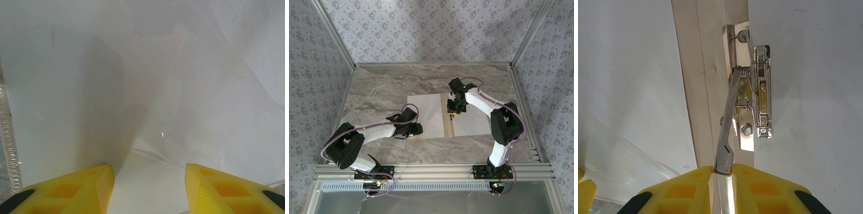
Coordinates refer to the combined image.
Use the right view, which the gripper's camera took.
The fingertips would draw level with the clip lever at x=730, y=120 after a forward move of 0.022 meters.
